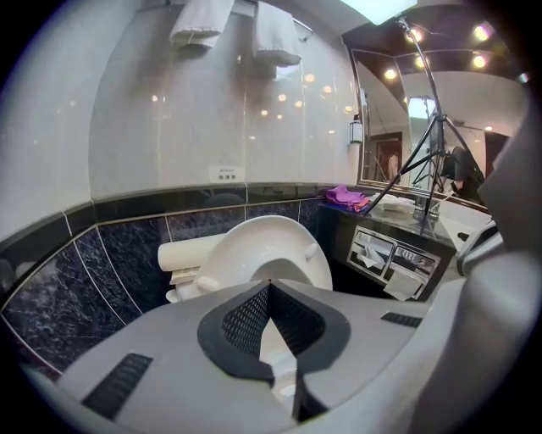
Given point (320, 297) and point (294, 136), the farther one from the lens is point (294, 136).
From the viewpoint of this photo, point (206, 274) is seven inches away.
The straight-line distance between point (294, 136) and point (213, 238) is seventeen inches.
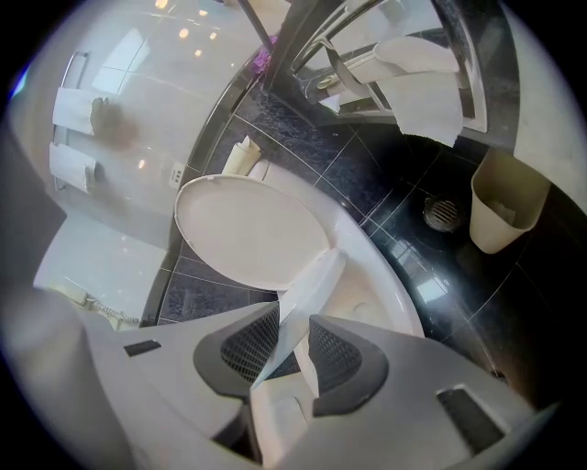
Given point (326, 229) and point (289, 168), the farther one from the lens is point (289, 168).
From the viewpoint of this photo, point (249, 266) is seventeen inches away.
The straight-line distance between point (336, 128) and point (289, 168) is ten inches.
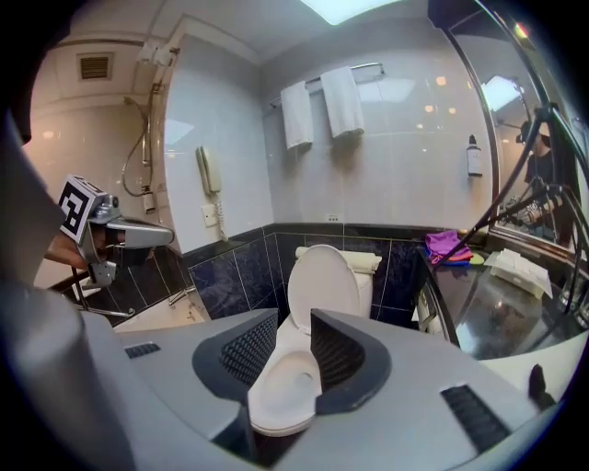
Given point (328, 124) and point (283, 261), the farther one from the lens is point (283, 261).
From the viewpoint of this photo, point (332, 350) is three inches away.
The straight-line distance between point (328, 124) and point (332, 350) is thirty-one inches.
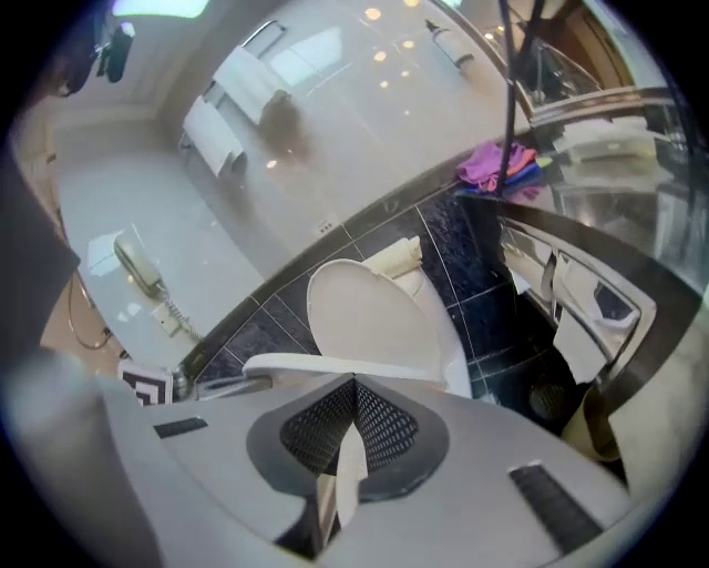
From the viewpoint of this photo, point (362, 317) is seventeen inches away.
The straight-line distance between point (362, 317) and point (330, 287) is five inches.
